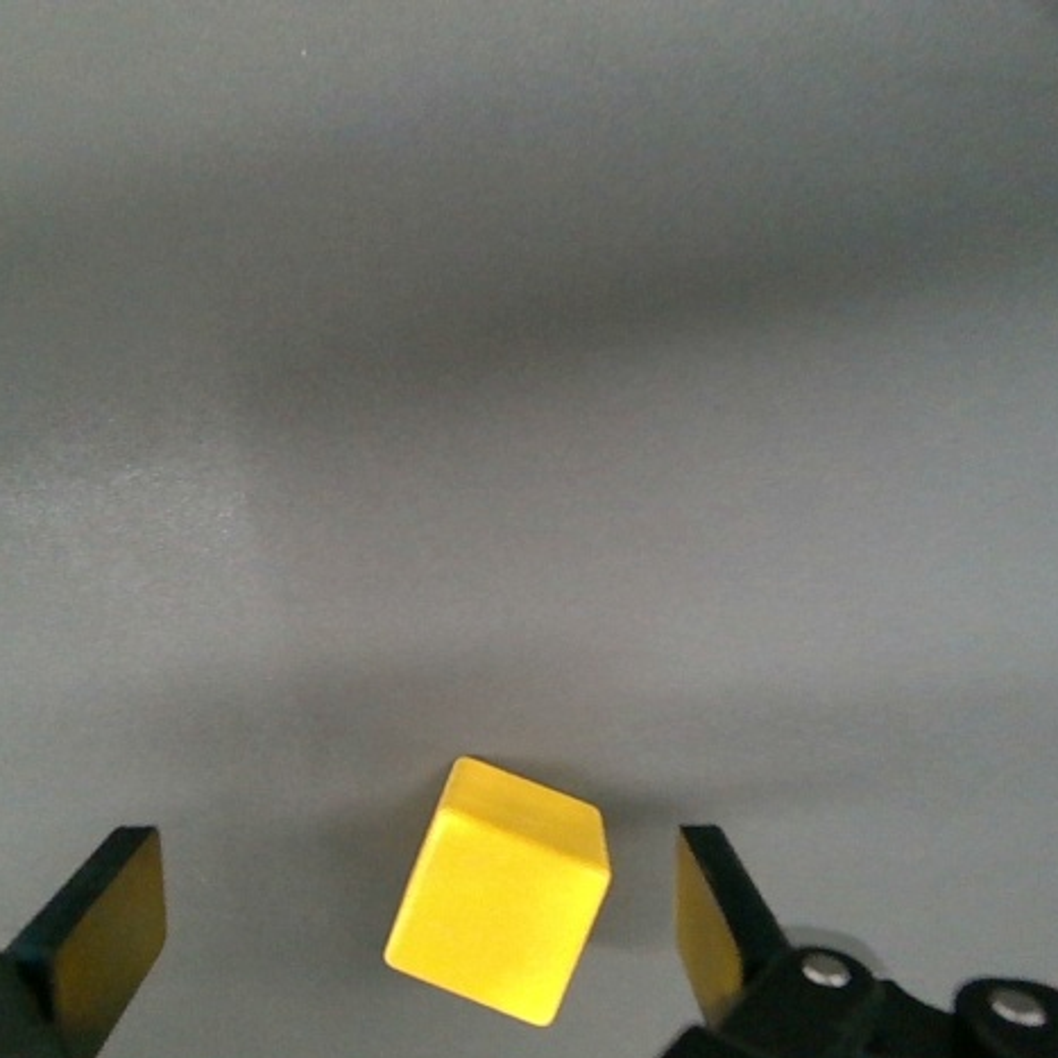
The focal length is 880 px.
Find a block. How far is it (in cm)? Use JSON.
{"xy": [501, 889], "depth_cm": 23.2}
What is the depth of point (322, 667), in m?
0.290
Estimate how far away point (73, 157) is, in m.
0.287
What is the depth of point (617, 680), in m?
0.282
